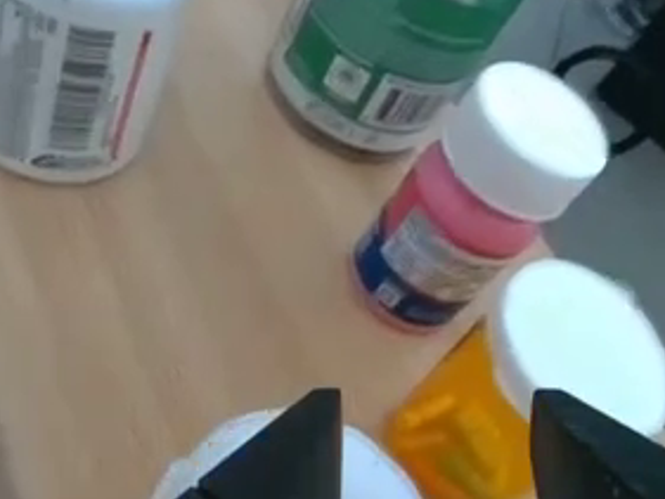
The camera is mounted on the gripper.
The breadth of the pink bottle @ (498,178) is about 36mm.
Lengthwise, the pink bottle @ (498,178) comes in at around 82mm.
